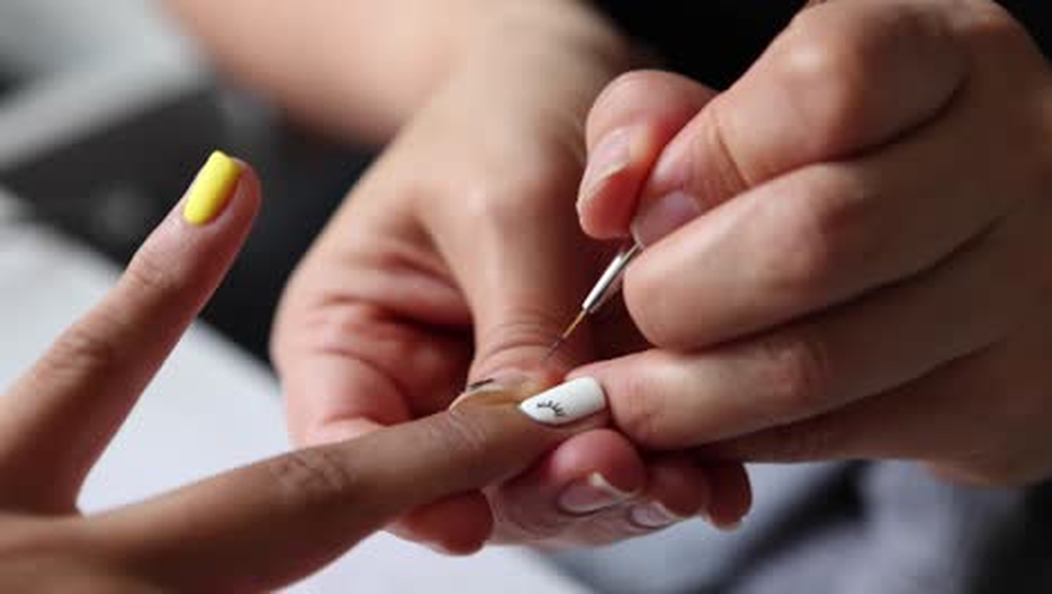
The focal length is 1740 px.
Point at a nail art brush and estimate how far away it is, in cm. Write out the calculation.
Pixel: (599, 293)
Opposite edges: (545, 361), (637, 244)
Size in pixels = √((637 − 545)² + (361 − 244)²) = 149 px
Real size ≈ 2.5 cm
Depth = focal length × real size ÷ size in pixels = 1740 × 2.5 ÷ 149 = 29.2 cm
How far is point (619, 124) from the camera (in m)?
0.272
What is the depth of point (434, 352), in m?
0.335
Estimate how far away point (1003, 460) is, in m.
0.321
